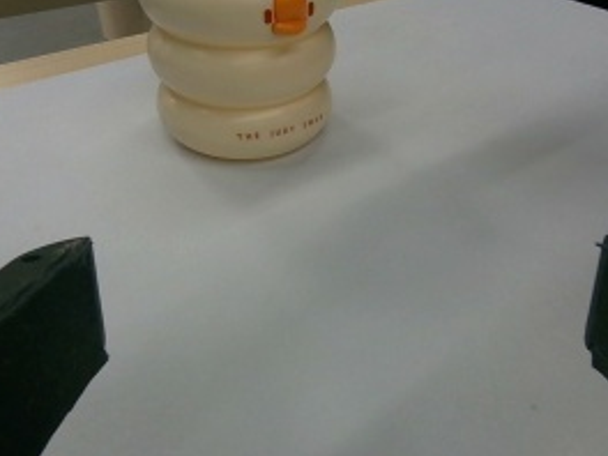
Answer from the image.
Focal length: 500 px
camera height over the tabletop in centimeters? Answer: 16.4
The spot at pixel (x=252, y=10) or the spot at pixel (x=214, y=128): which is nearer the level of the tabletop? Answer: spot at pixel (x=214, y=128)
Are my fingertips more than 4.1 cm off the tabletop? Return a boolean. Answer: True.
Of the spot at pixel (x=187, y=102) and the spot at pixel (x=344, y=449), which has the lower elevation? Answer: spot at pixel (x=344, y=449)
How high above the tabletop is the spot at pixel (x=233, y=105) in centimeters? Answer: 3.7
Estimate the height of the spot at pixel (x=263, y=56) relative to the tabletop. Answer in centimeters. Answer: 6.2
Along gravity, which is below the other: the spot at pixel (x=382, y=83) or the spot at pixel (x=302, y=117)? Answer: spot at pixel (x=382, y=83)
